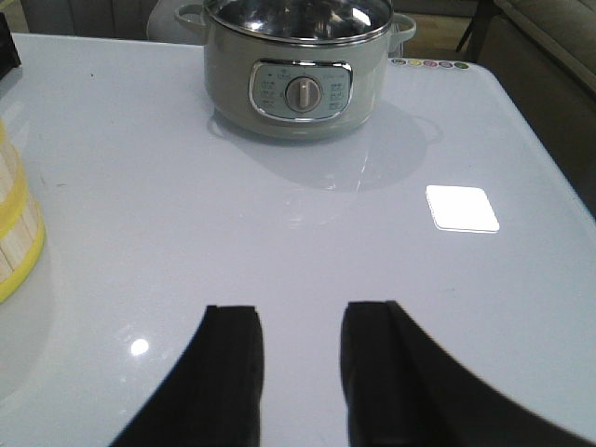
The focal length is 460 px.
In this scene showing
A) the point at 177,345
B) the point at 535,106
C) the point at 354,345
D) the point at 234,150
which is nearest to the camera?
the point at 354,345

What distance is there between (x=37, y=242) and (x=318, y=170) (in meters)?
0.312

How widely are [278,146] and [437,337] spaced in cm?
31.4

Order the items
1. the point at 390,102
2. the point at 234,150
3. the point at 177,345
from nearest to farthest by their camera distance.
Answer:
1. the point at 177,345
2. the point at 234,150
3. the point at 390,102

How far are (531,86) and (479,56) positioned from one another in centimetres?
36.7

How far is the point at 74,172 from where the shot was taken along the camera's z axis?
52.8 centimetres

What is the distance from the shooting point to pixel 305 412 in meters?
0.341

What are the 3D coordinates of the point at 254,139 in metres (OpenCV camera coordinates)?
(-0.053, -0.098, 0.608)

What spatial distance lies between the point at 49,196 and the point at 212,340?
0.470 meters

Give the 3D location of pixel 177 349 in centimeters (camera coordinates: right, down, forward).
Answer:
(-9.5, 11.1, 37.3)

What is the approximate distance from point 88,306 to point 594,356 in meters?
0.438

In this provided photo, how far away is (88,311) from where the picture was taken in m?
0.394

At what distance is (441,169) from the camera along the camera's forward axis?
589 millimetres

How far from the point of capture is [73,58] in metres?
0.733

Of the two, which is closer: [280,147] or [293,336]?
[293,336]

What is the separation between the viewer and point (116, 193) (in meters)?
0.508

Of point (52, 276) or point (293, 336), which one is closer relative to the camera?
point (293, 336)

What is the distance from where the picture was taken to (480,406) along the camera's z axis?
0.071 meters

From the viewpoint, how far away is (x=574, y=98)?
3.777 ft

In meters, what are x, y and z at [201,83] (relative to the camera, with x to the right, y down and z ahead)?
(-0.144, -0.200, 0.709)

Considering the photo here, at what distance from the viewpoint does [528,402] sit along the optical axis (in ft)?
1.189

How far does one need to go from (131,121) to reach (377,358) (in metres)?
0.594

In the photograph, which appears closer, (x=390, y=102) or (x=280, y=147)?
(x=280, y=147)
